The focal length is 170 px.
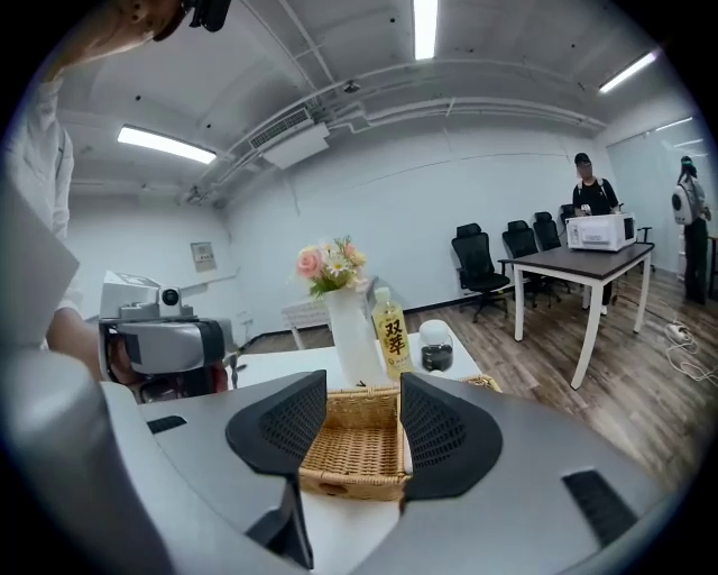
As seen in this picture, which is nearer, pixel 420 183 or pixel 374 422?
pixel 374 422

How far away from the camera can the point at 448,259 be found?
2.155 meters

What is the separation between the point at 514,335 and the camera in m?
1.220

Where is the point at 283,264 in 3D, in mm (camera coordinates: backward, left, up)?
(-2650, 1277, 412)

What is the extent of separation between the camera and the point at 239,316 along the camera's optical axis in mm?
2801

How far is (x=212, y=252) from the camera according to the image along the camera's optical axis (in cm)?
241.5

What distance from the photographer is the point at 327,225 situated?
2.373 meters

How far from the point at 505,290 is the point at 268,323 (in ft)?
13.345

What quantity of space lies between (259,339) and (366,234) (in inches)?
107.42

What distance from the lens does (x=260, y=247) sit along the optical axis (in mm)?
2669

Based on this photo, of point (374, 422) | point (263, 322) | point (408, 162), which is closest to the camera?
point (374, 422)

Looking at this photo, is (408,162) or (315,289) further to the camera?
(408,162)

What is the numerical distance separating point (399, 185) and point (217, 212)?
10.921 ft

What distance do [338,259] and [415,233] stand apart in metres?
2.186

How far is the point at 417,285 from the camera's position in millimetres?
2322

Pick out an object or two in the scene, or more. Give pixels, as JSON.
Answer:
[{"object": "bare wicker basket", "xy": [352, 455]}]

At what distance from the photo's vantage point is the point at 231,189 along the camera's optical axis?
2438mm

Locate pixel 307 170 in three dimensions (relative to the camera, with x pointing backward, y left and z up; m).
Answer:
(-2.220, 0.800, 1.830)
